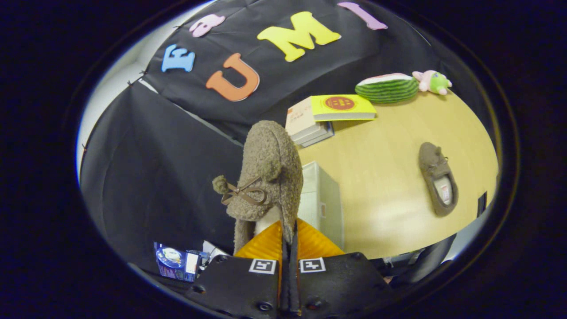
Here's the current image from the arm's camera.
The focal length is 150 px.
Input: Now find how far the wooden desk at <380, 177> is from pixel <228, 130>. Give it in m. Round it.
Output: Just about 1.08 metres.
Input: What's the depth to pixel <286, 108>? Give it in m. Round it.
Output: 0.85 metres or so.
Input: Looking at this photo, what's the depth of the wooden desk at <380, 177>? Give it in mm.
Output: Roughly 393 millimetres.
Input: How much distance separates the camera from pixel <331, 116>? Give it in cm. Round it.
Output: Its depth is about 53 centimetres.
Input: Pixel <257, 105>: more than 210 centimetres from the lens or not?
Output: no
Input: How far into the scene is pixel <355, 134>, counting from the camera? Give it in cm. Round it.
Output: Depth: 54 centimetres.
